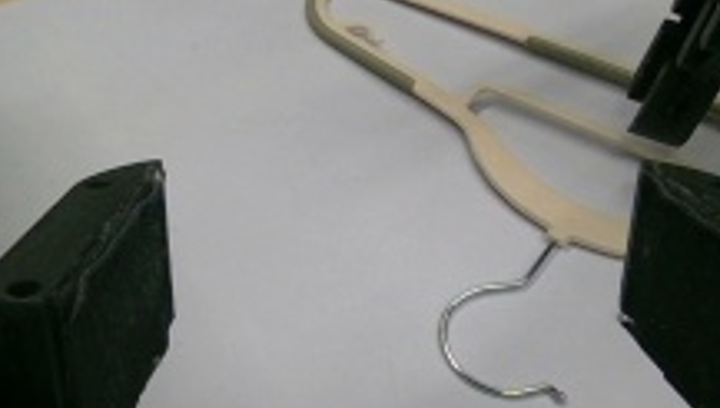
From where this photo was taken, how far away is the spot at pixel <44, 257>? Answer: The camera is 0.077 metres from the spot at pixel <44, 257>.
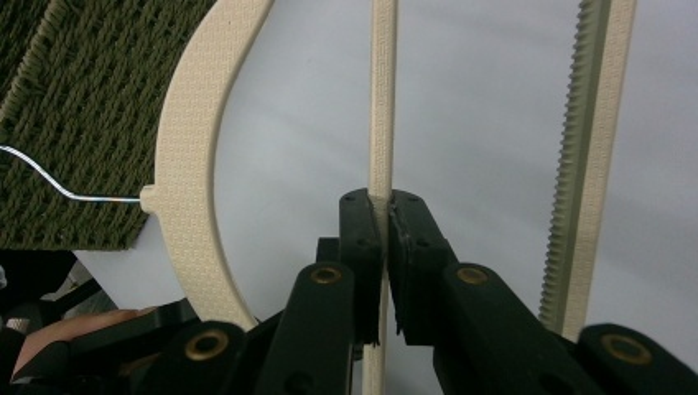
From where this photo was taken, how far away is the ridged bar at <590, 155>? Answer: The camera is 0.081 metres from the ridged bar at <590, 155>.
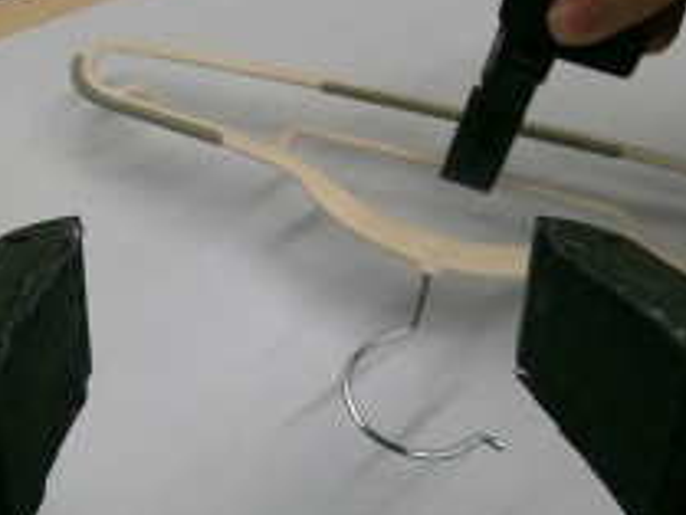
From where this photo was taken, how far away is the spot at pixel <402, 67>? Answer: The camera is 0.460 metres from the spot at pixel <402, 67>.
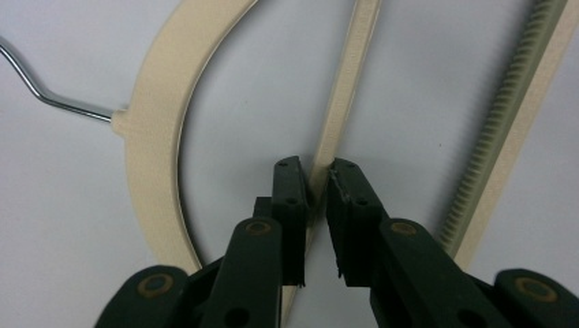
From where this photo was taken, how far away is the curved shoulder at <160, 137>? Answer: The camera is 0.107 metres from the curved shoulder at <160, 137>.
